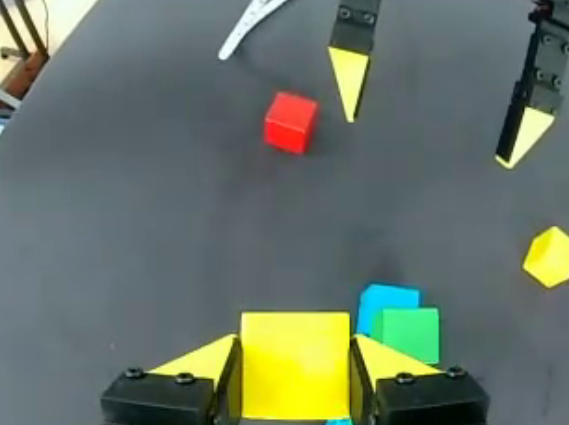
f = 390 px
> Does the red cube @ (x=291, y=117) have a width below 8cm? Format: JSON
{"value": true}
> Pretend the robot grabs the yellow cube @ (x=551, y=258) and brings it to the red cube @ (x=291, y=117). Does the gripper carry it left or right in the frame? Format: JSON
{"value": "left"}
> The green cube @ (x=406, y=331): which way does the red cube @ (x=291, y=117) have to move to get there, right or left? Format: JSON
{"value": "right"}
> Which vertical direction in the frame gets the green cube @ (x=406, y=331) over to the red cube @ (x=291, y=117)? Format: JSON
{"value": "up"}
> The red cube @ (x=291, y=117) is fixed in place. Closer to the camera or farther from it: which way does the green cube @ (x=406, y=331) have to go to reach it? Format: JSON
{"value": "farther"}
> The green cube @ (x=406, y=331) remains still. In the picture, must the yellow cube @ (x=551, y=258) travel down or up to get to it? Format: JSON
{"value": "down"}
